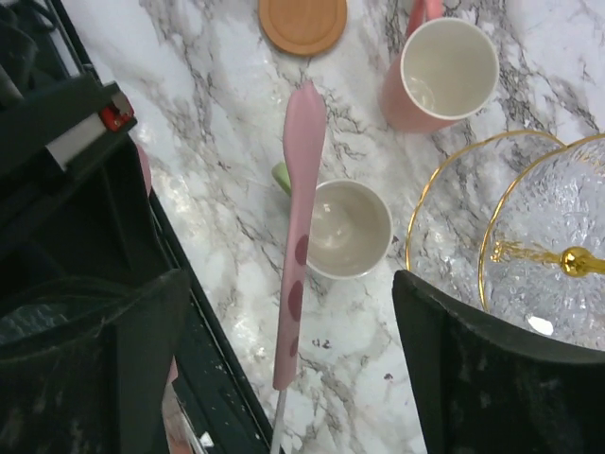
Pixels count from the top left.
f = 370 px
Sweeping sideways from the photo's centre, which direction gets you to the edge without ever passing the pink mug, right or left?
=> left
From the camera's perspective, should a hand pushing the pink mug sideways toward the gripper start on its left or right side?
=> right
